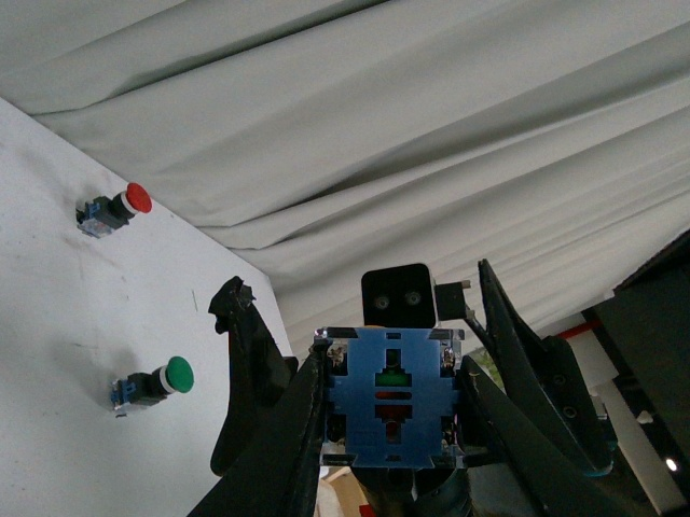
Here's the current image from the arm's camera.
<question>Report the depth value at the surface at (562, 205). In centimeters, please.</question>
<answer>111.5 centimeters</answer>
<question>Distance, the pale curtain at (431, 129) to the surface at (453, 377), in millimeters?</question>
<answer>637 millimeters</answer>
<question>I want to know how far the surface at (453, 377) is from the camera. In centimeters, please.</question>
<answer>9.2 centimeters</answer>
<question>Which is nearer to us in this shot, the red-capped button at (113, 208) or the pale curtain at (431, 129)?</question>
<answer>The red-capped button</answer>
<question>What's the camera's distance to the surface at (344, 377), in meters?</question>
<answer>0.093 meters</answer>
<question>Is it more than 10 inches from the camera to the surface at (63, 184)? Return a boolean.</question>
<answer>True</answer>
